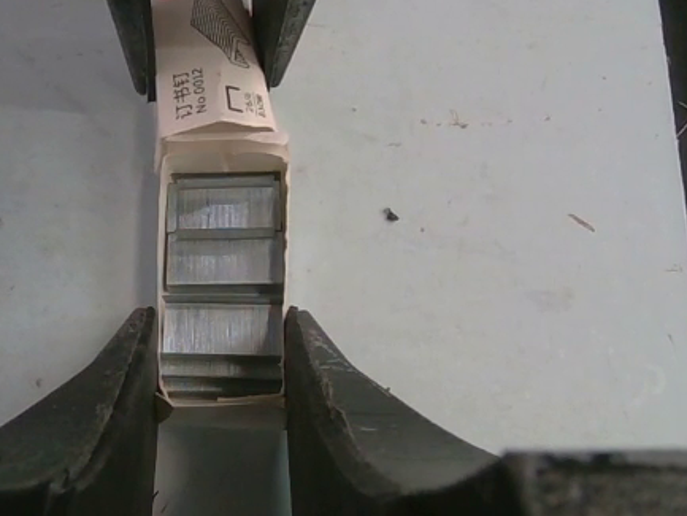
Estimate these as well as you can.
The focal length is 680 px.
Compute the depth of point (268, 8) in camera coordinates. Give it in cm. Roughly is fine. The distance between the lens and point (268, 8) is 15 cm.
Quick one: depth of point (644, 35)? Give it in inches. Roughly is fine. From the lens, point (644, 35) is about 8 in away.
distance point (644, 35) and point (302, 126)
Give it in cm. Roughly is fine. The estimated distance from point (302, 126) to point (644, 35) is 10 cm.
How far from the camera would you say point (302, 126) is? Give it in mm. Seen from the camera, point (302, 126) lies at a depth of 179 mm.
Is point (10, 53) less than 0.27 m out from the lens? Yes.
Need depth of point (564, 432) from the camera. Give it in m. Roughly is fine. Looking through the camera, point (564, 432) is about 0.15 m away.
